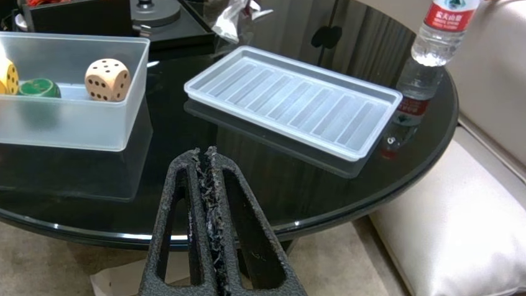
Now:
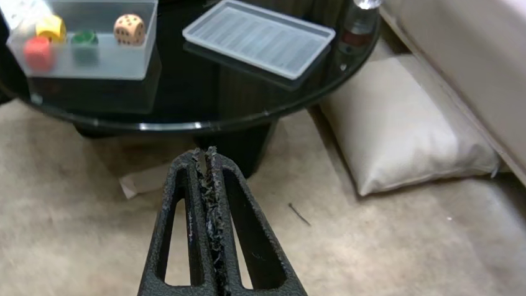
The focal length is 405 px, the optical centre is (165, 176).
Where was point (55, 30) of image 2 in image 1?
[0, 75]
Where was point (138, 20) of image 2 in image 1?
[121, 66]
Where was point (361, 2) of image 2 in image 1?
[424, 58]
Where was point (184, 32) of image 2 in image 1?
[187, 87]
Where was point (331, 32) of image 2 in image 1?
[397, 95]
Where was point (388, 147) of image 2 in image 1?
[456, 248]
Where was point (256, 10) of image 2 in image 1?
[284, 63]
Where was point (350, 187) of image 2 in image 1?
out of view
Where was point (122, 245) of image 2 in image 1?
out of view
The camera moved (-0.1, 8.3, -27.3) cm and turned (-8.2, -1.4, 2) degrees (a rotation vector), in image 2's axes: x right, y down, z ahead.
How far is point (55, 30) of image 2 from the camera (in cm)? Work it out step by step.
In image 1: (0, 75)
Lens distortion: small
Without the rotation = (0, 75) rotated by (8.2, 1.4, -2) degrees = (0, 18)
Disparity in x = 0 - 55 = -55 px
Pixels from centre = 0 - 165 = -165 px
Depth = (focal length · move right - pixels from centre · move ahead) / disparity = (405 · (-0.1) - (-165) · (-27.3)) / (-55) = (-40.5 - 4504.5) / (-55) = -4545 / (-55) = 82.6 cm
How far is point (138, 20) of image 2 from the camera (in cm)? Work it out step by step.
In image 1: (121, 66)
Lens distortion: small
Without the rotation = (121, 66) rotated by (8.2, 1.4, -2) degrees = (124, 3)
Disparity in y = 3 - 20 = -17 px
Pixels from centre = 3 - 176 = -173 px
Depth = (focal length · move down - pixels from centre · move ahead) / disparity = (405 · 8.3 - (-173) · (-27.3)) / (-17) = (3361.5 - 4722.9) / (-17) = -1361.4 / (-17) = 80.1 cm
